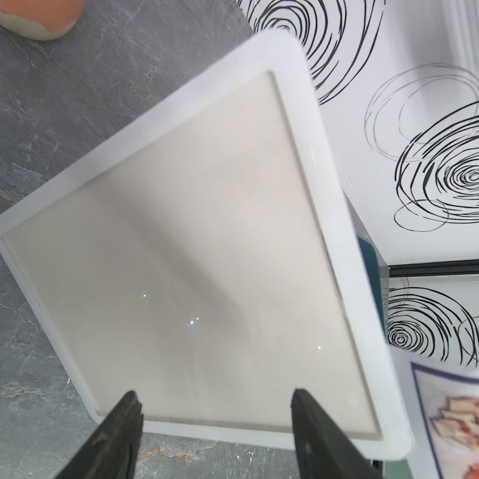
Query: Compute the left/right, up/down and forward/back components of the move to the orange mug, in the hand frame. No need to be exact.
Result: left by 13 cm; up by 14 cm; forward by 18 cm
